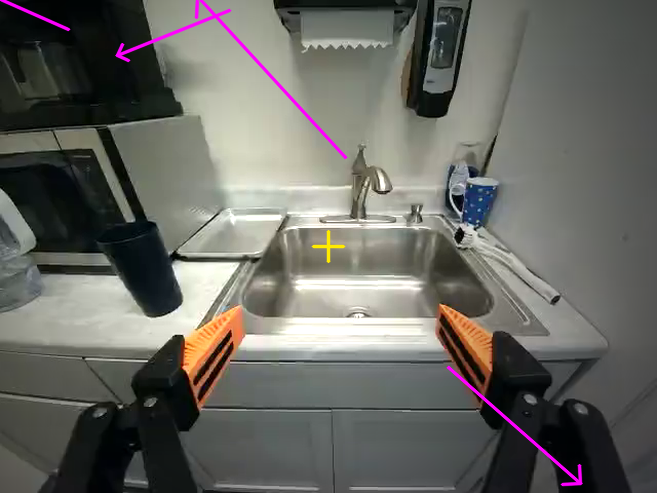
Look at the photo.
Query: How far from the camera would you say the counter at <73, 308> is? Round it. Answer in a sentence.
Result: The camera sees the counter at <73, 308> at a depth of 48 cm.
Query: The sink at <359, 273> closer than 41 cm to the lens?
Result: no
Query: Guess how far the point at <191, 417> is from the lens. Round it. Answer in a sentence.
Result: The point at <191, 417> is at a depth of 12 cm.
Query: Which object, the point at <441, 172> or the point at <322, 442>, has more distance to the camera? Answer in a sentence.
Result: For the point at <441, 172> versus the point at <322, 442>, the deeper object is the point at <441, 172>.
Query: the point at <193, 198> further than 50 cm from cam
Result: yes
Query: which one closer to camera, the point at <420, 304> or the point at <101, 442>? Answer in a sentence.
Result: Looking at the point at <420, 304> and the point at <101, 442>, what sits nearer the lens is the point at <101, 442>.
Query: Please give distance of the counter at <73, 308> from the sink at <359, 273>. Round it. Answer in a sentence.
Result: The distance from the counter at <73, 308> to the sink at <359, 273> is 73 cm.
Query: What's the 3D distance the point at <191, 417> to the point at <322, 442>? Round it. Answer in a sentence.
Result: Measured in 3D, the distance from the point at <191, 417> to the point at <322, 442> is 55 cm.
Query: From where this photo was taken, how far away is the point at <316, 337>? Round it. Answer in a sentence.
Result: By my estimate, the point at <316, 337> is 43 cm from the camera.
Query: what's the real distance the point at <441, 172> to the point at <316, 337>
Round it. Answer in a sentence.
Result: Between the point at <441, 172> and the point at <316, 337>, the distance is 74 cm.
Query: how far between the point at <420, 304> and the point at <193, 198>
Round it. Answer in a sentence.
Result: Between the point at <420, 304> and the point at <193, 198>, the distance is 75 cm.
